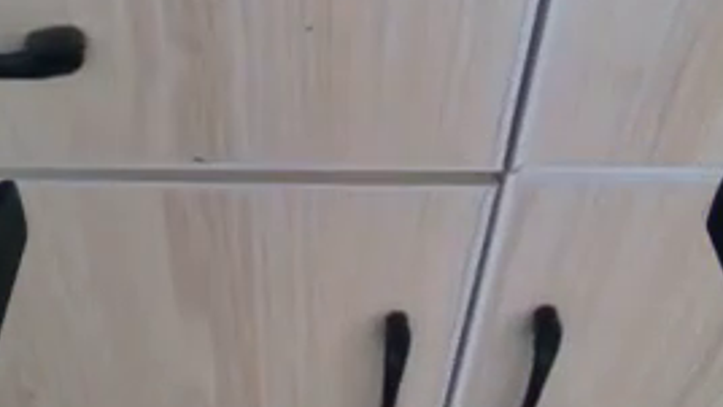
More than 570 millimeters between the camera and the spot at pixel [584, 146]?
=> no
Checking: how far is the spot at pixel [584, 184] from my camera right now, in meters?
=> 0.381 meters
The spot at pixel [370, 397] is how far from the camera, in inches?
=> 19.5 inches
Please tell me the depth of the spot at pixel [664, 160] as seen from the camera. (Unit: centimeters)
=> 37.2 centimeters
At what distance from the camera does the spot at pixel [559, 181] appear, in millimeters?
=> 380 millimeters
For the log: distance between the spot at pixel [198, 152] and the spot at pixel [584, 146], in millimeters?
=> 159 millimeters
